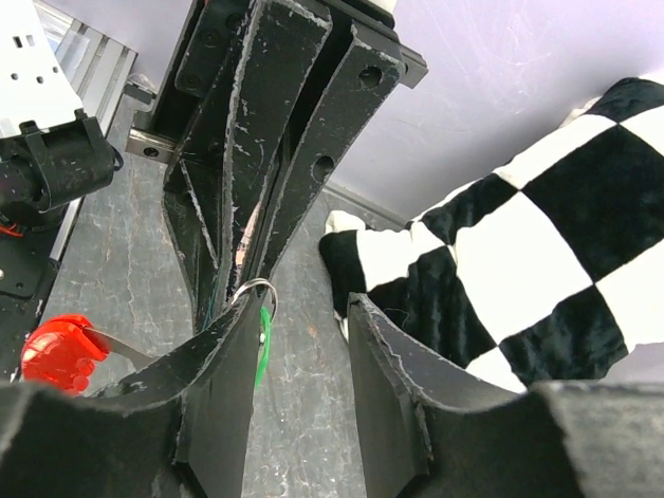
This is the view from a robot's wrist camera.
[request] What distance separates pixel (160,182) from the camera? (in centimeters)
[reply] 59.5
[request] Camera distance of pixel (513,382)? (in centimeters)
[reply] 59.5
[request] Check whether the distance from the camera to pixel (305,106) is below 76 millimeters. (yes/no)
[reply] No
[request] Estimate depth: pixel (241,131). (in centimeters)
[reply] 13.9
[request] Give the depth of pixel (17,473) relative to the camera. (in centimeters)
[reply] 3.1
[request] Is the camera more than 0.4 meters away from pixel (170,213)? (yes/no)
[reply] No
